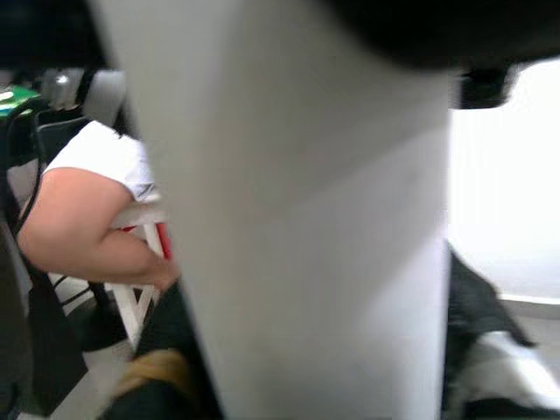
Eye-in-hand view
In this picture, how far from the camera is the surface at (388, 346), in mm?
About 61 millimetres

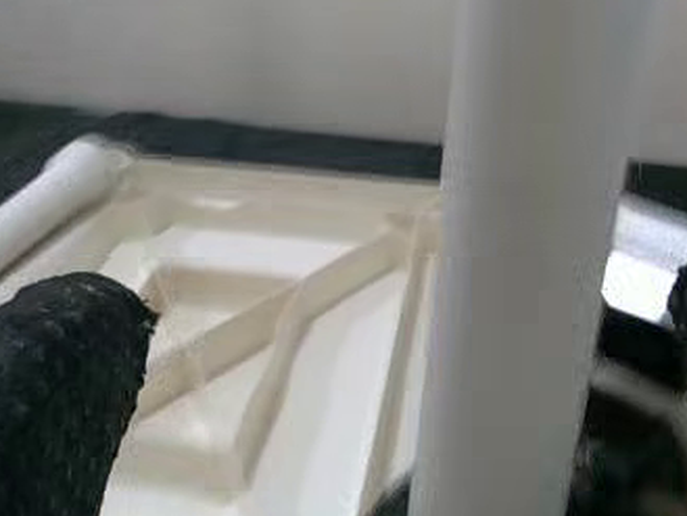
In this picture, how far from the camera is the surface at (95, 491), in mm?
About 83 millimetres

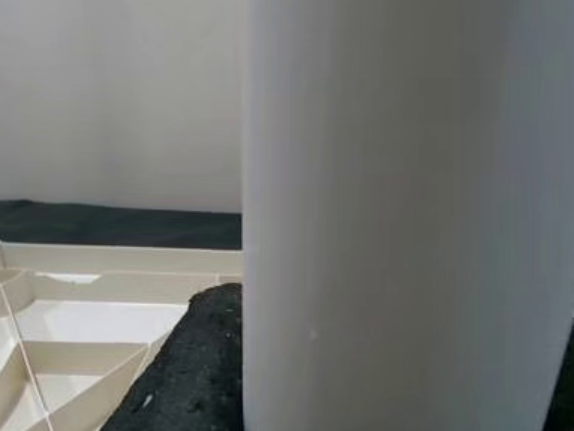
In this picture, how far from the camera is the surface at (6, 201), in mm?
About 801 millimetres

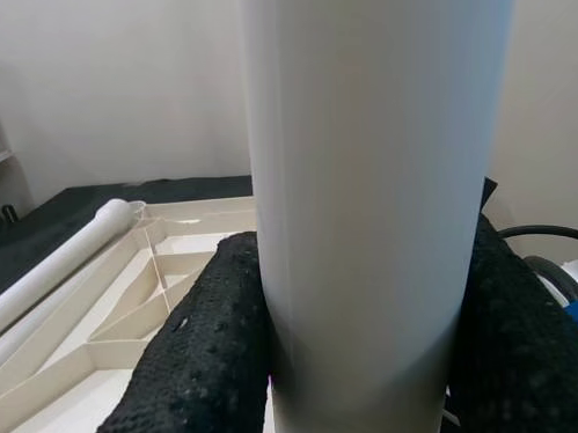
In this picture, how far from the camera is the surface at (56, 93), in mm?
About 910 millimetres

